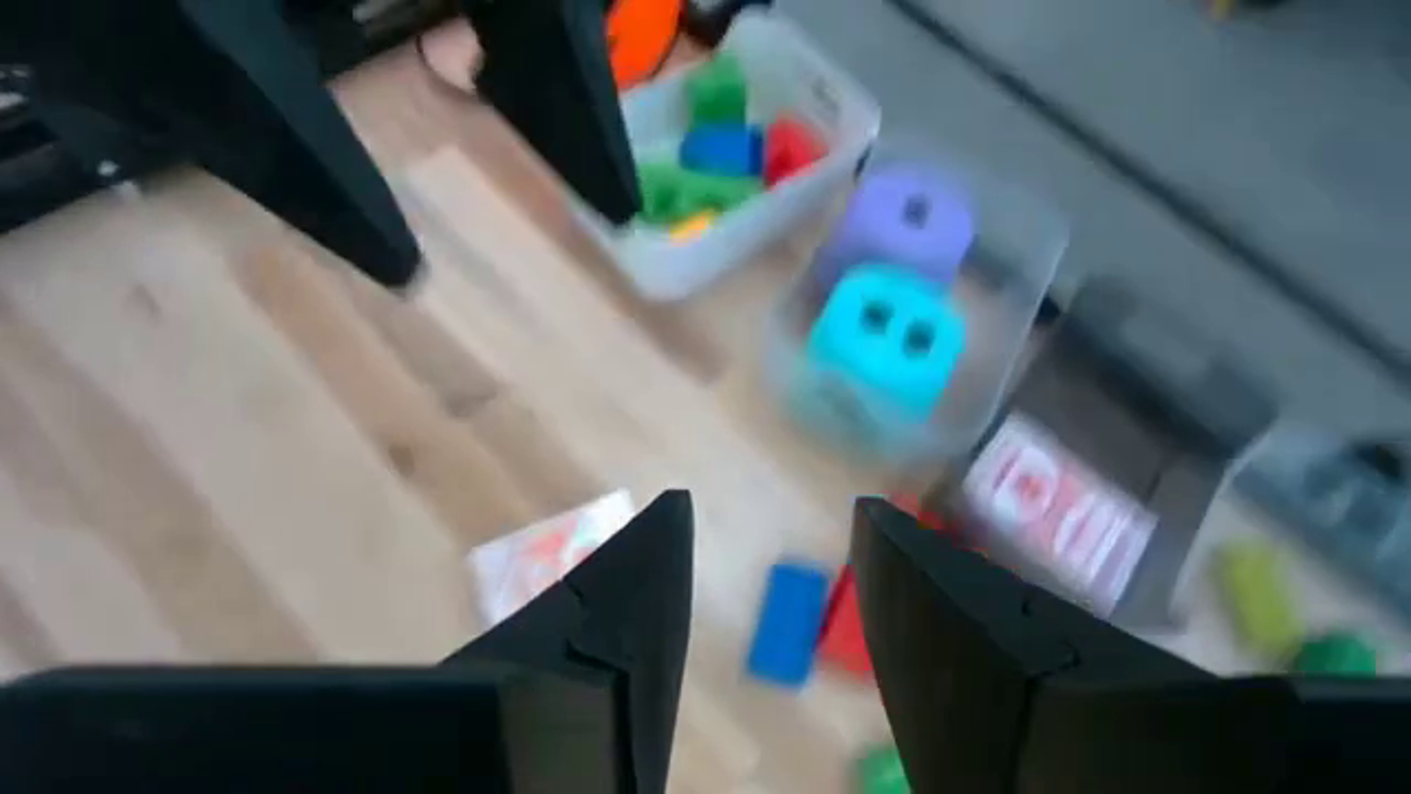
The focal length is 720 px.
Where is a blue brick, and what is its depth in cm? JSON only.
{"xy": [796, 592], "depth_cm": 40.7}
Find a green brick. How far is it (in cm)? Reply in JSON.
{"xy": [717, 89], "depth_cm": 50.4}
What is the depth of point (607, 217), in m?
0.19
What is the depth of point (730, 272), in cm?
51.5
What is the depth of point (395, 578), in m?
0.40
